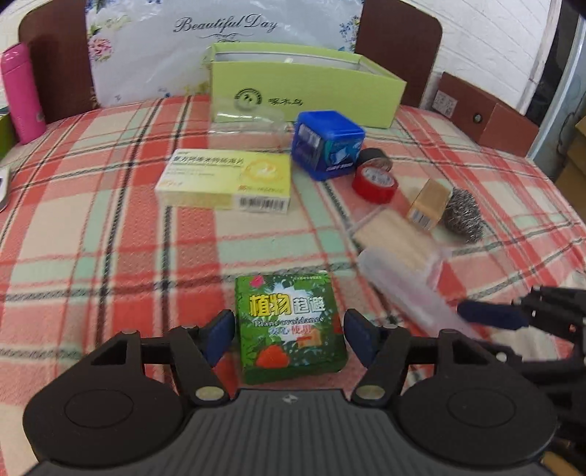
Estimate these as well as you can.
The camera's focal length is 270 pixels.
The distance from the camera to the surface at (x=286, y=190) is 23 centimeters.
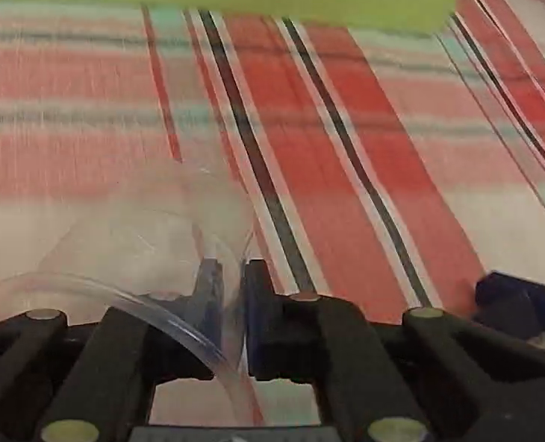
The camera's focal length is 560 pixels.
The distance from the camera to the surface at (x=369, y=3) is 30 centimeters.
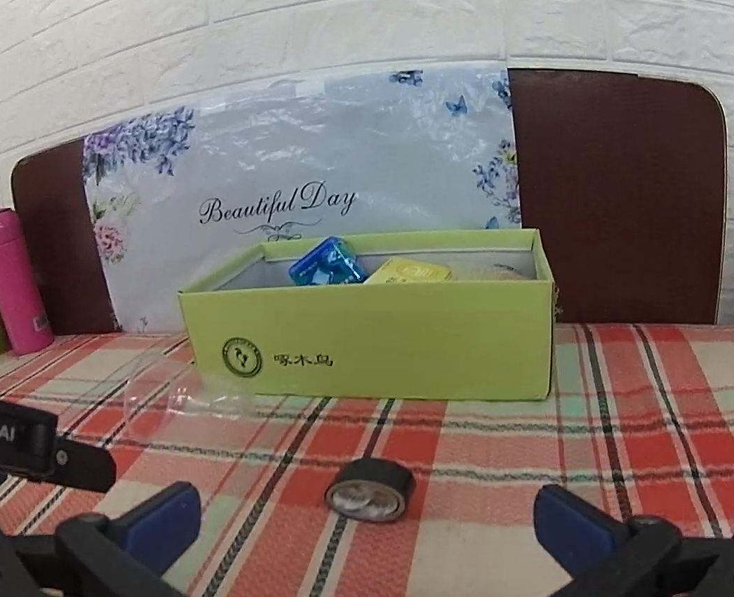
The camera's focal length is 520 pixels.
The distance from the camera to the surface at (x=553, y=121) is 43 centimeters.
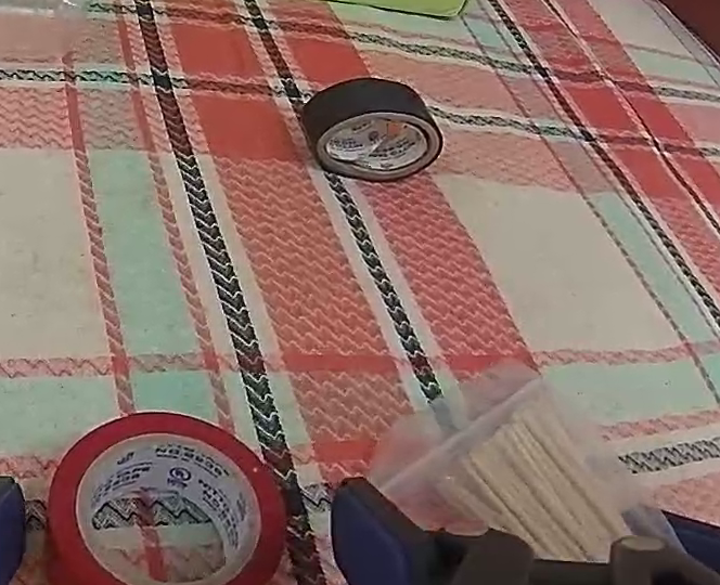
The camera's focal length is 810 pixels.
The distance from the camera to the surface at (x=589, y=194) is 33 centimeters.
